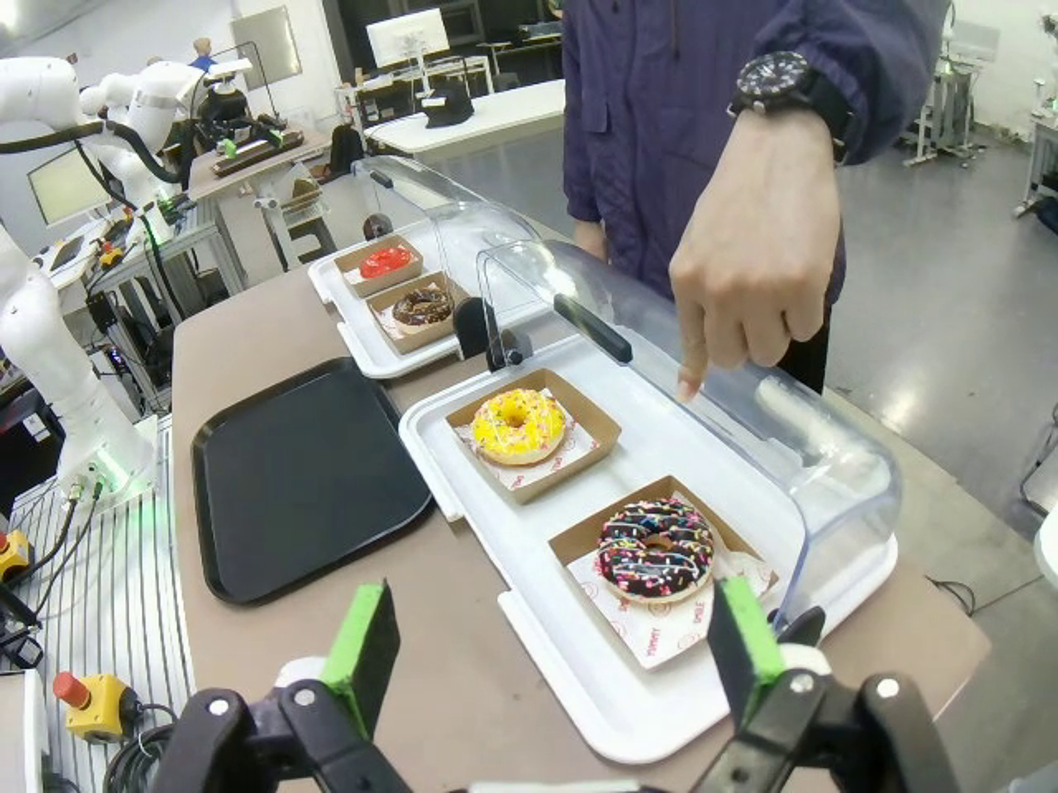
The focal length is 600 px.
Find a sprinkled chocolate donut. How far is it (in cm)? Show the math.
Pixel: (655, 546)
Endpoints: (599, 550), (713, 550)
Apparent span = 713 - 599 = 114 px
Actual span: about 8.9 cm
Distance = focal length * actual span / apparent span = 600 * 8.9 / 114 = 46.8 cm
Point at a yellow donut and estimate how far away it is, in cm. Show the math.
Pixel: (519, 425)
Endpoints: (471, 427), (564, 427)
Apparent span = 564 - 471 = 93 px
Actual span: about 9.2 cm
Distance = focal length * actual span / apparent span = 600 * 9.2 / 93 = 59.4 cm
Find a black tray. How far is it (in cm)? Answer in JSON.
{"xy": [306, 474], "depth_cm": 63.5}
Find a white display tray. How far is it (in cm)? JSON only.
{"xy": [633, 714], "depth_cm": 38.3}
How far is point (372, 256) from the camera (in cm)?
96.4
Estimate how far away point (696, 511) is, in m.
0.484
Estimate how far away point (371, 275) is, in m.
0.943
